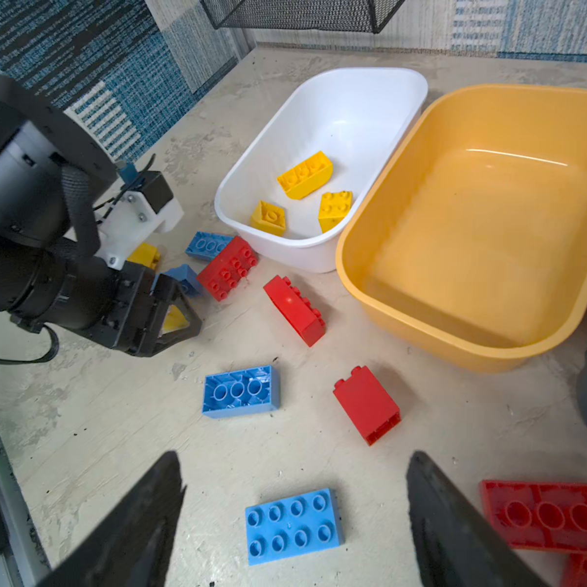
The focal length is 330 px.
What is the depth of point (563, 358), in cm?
24.2
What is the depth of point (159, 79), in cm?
63.4
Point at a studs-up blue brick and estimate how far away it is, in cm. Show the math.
Position in the image: (292, 526)
Opposite edges: (246, 536), (339, 516)
Size in pixels = √((339 − 246)² + (536 − 516)²) = 95 px
Physical size ≈ 6.7 cm
Distance from the camera = focal length × physical size / size in pixels = 330 × 6.7 / 95 = 23.3 cm
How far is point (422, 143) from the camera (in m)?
0.324
